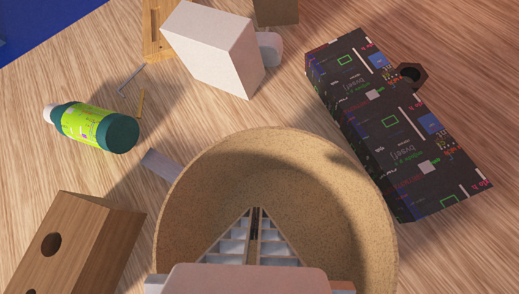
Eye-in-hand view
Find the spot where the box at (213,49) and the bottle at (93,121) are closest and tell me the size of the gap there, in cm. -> 9
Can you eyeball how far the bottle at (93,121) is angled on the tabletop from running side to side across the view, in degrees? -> 20
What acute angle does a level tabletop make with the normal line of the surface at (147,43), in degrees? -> 90
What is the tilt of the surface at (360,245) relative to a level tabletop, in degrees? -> 75
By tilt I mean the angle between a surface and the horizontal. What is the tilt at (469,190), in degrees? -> 0
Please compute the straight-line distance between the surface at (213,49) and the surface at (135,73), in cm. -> 19
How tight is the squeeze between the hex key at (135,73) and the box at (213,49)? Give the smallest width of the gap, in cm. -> 9
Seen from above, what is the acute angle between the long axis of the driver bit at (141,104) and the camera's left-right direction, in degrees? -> 88
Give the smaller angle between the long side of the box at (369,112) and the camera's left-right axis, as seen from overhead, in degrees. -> 67
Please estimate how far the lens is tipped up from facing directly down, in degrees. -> 23
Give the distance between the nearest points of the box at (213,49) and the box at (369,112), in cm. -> 5
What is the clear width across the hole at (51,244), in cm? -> 2
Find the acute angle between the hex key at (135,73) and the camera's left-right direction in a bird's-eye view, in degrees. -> 50
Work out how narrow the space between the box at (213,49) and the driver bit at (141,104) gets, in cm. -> 8
